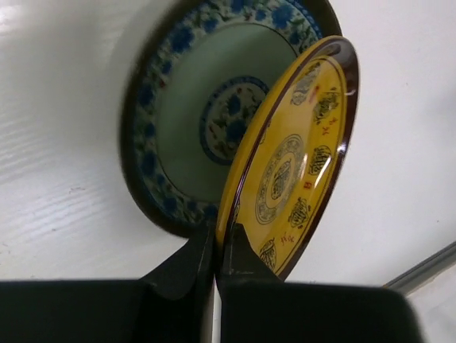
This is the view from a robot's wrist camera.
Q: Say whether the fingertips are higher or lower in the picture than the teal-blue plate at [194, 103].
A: The fingertips are lower in the picture.
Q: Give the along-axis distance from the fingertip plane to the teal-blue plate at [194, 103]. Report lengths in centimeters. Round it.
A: 7 cm in the pointing direction.
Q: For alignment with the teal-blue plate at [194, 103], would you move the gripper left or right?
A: I'd say left.
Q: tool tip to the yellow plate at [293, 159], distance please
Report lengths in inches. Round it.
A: I estimate 3 in.
